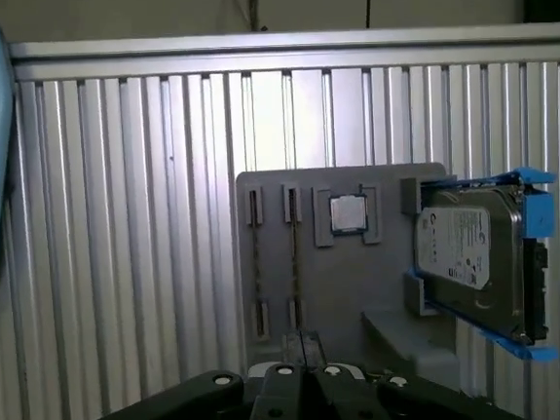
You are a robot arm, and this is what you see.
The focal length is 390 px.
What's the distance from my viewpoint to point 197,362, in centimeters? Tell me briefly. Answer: From the viewpoint of this photo, point 197,362 is 37.9 centimetres away.
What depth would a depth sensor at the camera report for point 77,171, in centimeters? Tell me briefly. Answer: The range from the camera to point 77,171 is 36.9 centimetres.
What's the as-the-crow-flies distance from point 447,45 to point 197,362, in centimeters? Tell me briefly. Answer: Between point 447,45 and point 197,362, the distance is 40.3 centimetres.
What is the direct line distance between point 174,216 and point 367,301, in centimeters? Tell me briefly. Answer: The 3D distance between point 174,216 and point 367,301 comes to 20.8 centimetres.
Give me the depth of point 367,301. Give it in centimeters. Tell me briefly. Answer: From the viewpoint of this photo, point 367,301 is 38.0 centimetres away.
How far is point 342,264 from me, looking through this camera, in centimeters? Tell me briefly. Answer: Point 342,264 is at a depth of 37.7 centimetres.
